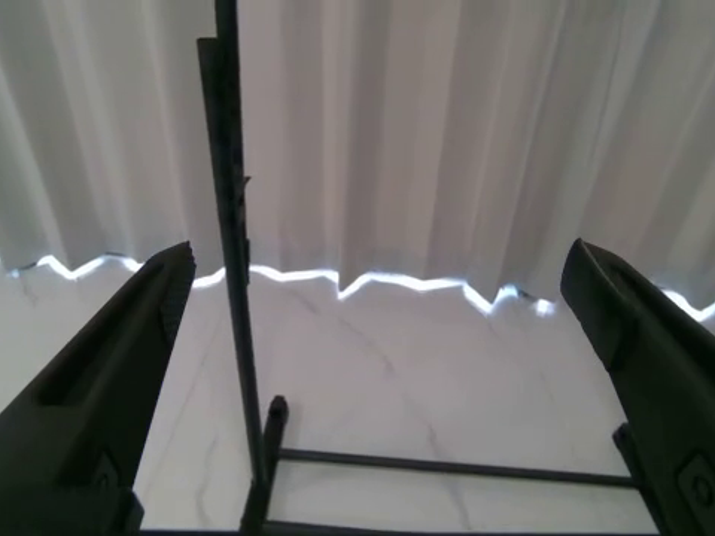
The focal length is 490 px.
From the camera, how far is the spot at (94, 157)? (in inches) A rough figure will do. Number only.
51

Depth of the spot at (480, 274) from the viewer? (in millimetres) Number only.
1395

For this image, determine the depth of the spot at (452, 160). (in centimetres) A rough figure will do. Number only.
126

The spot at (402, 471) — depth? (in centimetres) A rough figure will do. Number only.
92

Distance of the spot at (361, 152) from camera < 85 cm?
no

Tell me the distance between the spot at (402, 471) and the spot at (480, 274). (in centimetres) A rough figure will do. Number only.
66

